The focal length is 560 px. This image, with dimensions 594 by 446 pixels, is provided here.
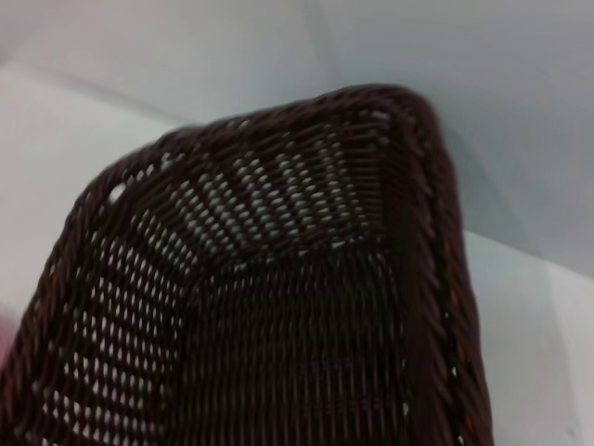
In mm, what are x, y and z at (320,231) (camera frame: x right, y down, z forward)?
(11, 5, 360)

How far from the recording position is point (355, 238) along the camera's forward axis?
361mm

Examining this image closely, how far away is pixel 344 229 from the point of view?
356 millimetres

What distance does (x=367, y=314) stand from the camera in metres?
0.332

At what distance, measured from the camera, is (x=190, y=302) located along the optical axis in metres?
0.377

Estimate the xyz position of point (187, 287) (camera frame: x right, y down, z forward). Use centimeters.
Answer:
(-7.8, 4.3, 37.9)

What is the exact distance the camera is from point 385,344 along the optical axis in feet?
1.040

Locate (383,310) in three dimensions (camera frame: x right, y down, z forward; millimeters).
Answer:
(47, 51, 330)

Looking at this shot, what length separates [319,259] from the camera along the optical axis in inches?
14.37

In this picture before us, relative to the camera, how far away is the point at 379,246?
13.87 inches

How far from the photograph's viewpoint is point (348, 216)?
34.7 centimetres

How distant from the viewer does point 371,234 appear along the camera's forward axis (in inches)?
13.91
